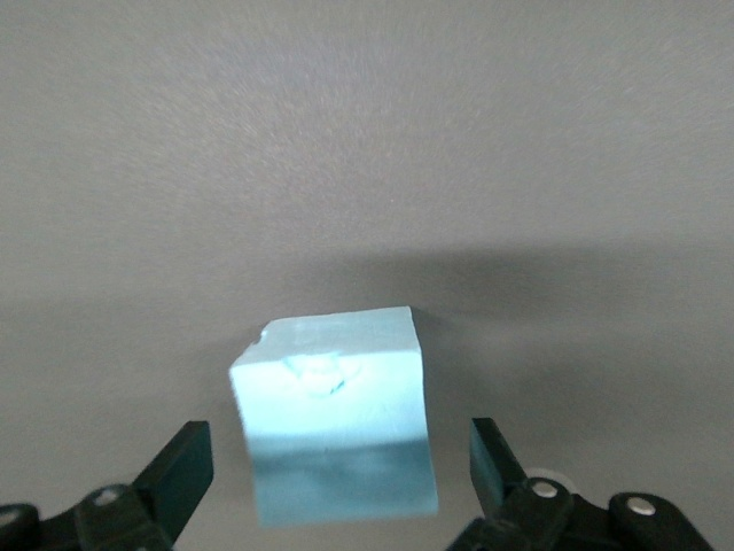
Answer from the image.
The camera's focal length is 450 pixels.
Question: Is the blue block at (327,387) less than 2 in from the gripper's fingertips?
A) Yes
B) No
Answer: A)

